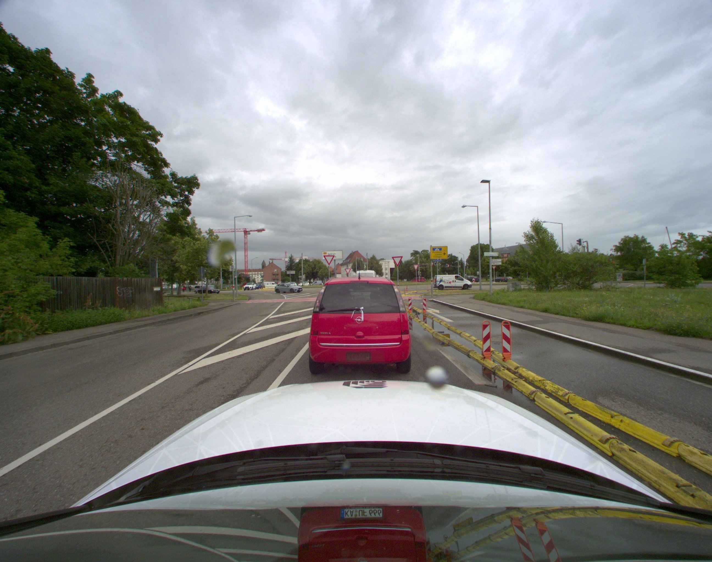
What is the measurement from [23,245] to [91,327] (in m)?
3.52

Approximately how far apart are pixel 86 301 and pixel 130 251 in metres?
4.53

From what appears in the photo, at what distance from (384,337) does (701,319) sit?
846 cm

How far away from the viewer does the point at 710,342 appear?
5.38 metres

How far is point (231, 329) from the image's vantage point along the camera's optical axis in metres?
9.24

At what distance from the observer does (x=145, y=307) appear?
48.5ft

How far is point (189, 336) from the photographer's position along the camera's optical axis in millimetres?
8386

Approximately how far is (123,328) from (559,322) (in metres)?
15.4

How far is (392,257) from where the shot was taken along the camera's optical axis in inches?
763

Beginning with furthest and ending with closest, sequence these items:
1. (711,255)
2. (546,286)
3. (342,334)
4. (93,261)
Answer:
(711,255) > (546,286) > (93,261) > (342,334)

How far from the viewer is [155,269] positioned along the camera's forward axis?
53.1 feet

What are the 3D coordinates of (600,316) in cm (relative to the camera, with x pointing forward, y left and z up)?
(822, -738, -113)

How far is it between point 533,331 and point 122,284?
17896 millimetres

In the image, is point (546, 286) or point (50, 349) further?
point (546, 286)

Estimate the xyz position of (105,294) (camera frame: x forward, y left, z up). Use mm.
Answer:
(12323, 11826, -671)

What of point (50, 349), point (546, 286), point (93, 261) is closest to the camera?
point (50, 349)

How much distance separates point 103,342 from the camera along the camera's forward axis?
319 inches

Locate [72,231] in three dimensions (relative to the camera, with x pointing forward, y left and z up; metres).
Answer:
(13.72, 14.84, 2.43)

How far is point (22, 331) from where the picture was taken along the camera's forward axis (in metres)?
7.82

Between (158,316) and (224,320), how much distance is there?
5.03 m

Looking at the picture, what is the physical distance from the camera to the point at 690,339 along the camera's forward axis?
5.70m

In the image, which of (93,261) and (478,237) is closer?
(93,261)

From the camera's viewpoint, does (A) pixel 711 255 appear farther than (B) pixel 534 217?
Yes
